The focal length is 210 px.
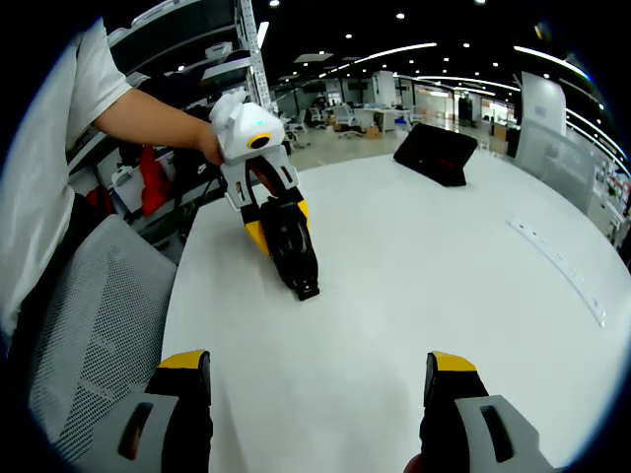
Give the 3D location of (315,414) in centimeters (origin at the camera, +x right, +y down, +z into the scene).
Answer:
(-0.2, 13.1, 12.9)

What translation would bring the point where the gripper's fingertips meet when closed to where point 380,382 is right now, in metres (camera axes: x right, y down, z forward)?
(0.047, 0.048, 0.017)

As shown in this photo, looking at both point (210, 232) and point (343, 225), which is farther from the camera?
point (210, 232)

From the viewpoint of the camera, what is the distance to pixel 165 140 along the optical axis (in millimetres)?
223

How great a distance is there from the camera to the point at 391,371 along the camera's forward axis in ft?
0.485

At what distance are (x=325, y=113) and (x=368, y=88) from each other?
1567 millimetres

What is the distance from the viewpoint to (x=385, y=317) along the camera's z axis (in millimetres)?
191

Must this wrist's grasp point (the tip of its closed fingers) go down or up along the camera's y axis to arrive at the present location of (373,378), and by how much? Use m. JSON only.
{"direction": "down", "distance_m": 0.046}

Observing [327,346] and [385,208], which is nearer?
[327,346]

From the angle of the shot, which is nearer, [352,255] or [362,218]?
[352,255]

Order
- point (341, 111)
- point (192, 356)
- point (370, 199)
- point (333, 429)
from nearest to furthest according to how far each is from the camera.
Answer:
point (192, 356), point (333, 429), point (370, 199), point (341, 111)

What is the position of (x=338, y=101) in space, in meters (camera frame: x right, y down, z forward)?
(0.559, -4.121, 4.655)

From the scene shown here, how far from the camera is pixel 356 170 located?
501mm

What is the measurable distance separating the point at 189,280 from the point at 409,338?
11.93 inches

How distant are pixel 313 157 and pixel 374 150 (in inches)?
39.52

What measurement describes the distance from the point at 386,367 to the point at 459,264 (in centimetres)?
16.4

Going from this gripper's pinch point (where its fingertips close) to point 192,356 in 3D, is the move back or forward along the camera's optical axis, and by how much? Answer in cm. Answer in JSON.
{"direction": "back", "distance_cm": 3.6}

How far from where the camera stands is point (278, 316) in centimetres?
21.0

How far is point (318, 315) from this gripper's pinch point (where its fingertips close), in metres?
0.080

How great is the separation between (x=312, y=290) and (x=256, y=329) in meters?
0.073

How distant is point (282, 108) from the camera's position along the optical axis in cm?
460.2

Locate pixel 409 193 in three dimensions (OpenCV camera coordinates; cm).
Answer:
(18.2, -11.3, 37.7)

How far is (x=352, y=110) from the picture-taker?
4.225 meters

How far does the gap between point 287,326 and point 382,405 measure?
0.119 meters

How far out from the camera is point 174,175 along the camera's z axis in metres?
0.928

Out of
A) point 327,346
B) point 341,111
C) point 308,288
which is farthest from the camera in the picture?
point 341,111

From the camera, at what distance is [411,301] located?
0.655 feet
